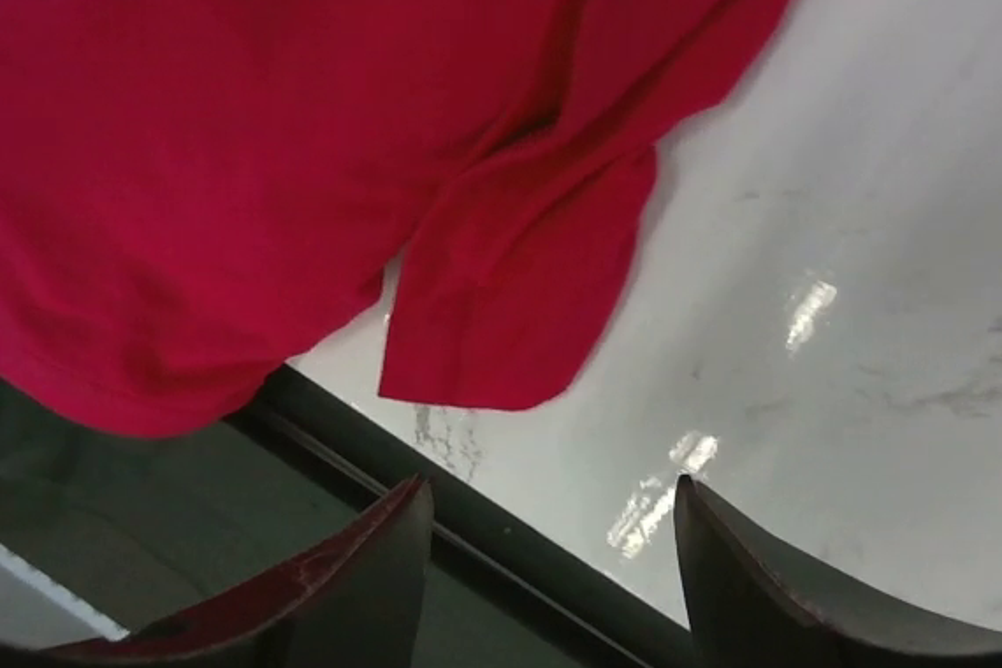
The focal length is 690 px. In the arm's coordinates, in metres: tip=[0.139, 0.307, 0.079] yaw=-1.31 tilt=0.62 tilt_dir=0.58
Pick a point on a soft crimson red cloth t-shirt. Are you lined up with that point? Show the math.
Soft crimson red cloth t-shirt: pixel (229, 145)
Where the gripper would land if it went straight down: (602, 405)
Gap right in the picture ~ -0.090 m
Gap up in the picture ~ 0.076 m
Picture right, in the arm's axes = (cos(yaw), sin(yaw)) = (cos(-1.31), sin(-1.31)) = (0.258, -0.966)
Picture up, in the arm's axes = (-sin(yaw), cos(yaw)) = (0.966, 0.258)
Move = gap right * picture right + gap up * picture up = -0.090 * (0.258, -0.966) + 0.076 * (0.966, 0.258) = (0.050, 0.107) m
New position = tip + move = (0.139, 0.307) + (0.050, 0.107) = (0.189, 0.414) m
Length of the move = sqrt(0.050**2 + 0.107**2) = 0.118 m
Lined up (within 0.02 m)? 0.118 >= 0.02, so no
